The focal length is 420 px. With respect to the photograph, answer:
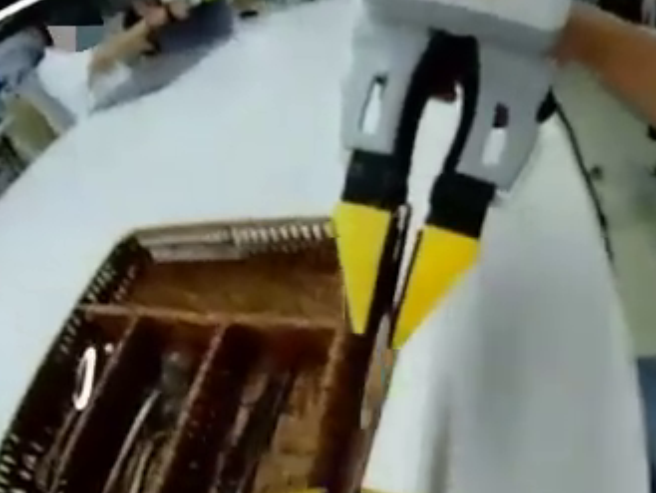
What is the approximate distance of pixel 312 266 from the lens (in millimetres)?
356

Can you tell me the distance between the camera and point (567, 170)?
1.298ft

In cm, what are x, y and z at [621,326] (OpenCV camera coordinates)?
(21.6, 5.0, 25.3)

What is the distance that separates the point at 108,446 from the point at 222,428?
0.093 metres

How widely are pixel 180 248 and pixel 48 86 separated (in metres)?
1.200

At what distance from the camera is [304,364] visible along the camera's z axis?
0.926ft

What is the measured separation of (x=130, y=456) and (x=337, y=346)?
0.576ft

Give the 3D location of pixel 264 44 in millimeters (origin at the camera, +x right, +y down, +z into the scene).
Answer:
(-170, -561, 1066)

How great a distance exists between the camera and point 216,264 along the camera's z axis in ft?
1.267

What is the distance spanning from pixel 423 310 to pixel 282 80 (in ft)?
2.373

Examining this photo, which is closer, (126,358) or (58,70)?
(126,358)

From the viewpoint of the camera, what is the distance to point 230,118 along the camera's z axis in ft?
2.244

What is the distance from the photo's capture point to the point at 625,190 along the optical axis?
54.93 inches

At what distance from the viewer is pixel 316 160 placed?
501mm

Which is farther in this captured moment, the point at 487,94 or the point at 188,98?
the point at 188,98

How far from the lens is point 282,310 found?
327 millimetres

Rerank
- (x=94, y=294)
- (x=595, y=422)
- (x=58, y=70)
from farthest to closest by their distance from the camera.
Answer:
(x=58, y=70)
(x=94, y=294)
(x=595, y=422)

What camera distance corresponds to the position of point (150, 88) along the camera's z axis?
3.367ft

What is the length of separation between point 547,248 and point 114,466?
382 millimetres

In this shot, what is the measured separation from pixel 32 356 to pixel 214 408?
27.6 cm

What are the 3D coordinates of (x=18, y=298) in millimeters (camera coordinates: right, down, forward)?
(-420, 53, 461)

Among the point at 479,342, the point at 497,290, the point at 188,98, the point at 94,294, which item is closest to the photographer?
the point at 479,342

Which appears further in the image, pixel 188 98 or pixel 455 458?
pixel 188 98
